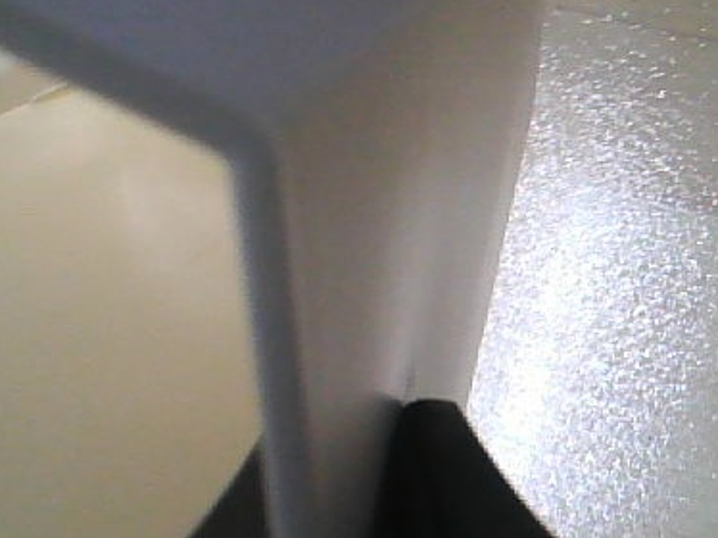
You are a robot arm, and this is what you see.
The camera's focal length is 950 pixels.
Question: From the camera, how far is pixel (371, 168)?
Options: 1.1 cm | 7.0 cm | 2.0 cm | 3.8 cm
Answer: 7.0 cm

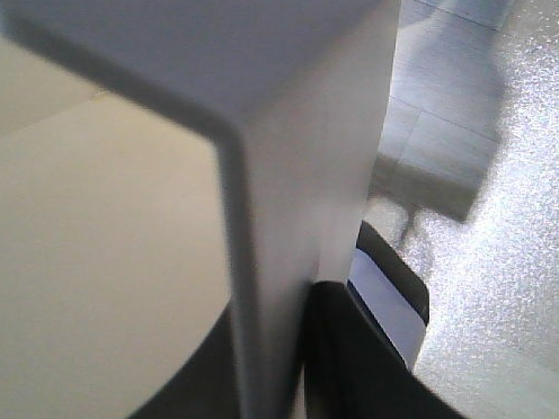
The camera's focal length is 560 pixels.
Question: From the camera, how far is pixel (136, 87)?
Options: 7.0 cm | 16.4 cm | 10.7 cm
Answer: 7.0 cm

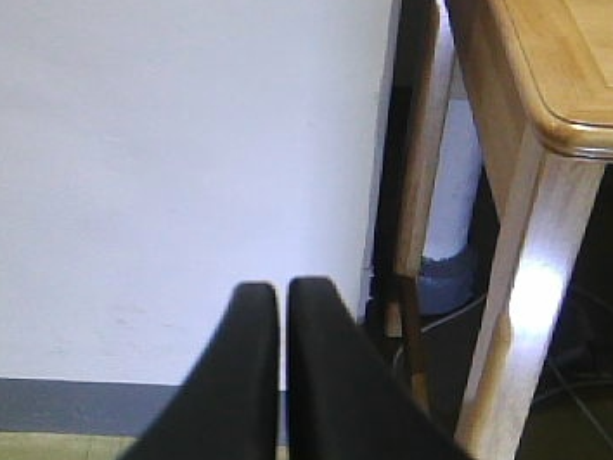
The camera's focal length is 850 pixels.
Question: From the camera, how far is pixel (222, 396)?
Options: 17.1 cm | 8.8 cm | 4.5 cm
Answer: 8.8 cm

